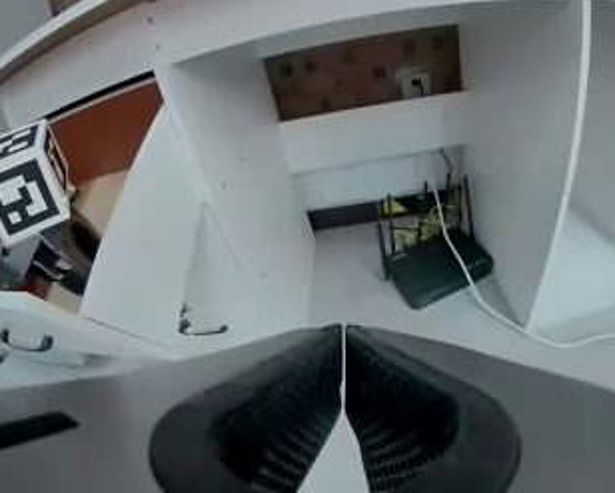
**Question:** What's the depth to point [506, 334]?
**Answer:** Around 608 millimeters

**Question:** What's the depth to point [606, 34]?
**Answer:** Around 337 millimeters

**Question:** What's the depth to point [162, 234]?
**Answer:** Around 327 millimeters

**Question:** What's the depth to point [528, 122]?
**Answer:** Around 399 millimeters

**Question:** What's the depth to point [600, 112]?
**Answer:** Around 450 millimeters

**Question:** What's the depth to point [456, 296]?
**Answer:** Around 723 millimeters

